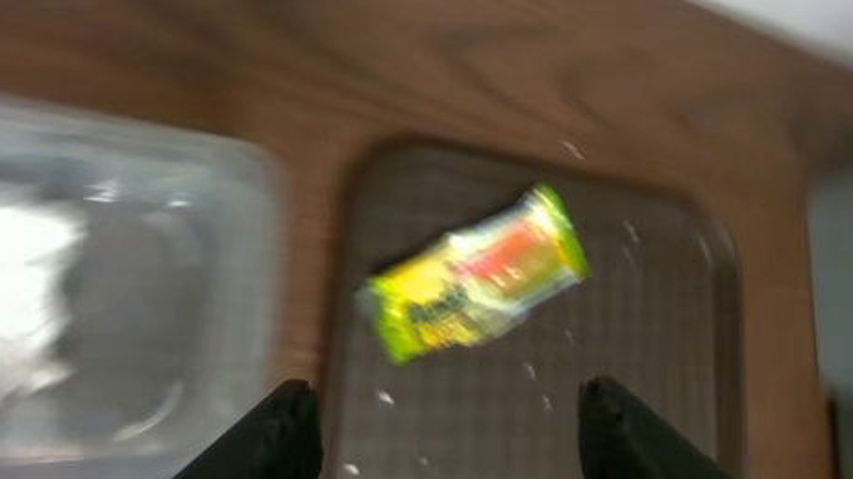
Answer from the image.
Is the yellow-green snack wrapper at a distance of less than 140 millimeters from the tips of the gripper fingers?
(a) Yes (b) No
(b)
